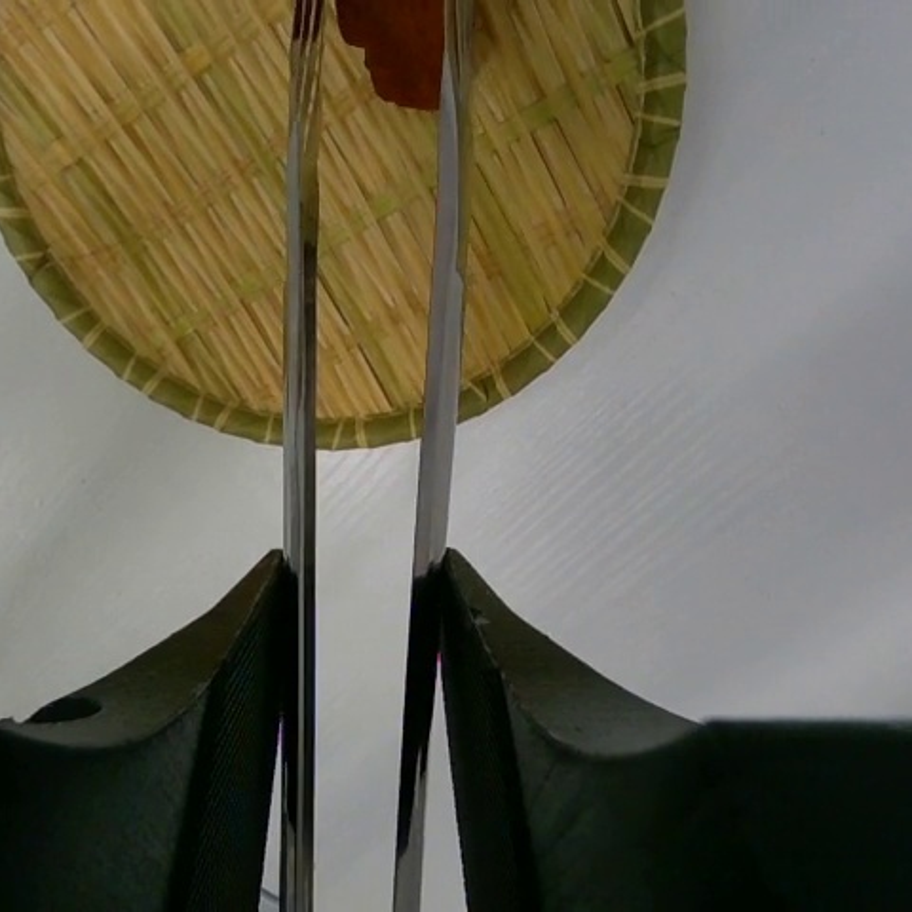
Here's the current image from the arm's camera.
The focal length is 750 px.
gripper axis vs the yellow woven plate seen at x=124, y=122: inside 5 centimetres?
Nope
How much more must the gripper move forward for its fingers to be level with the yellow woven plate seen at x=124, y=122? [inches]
~4.4 inches
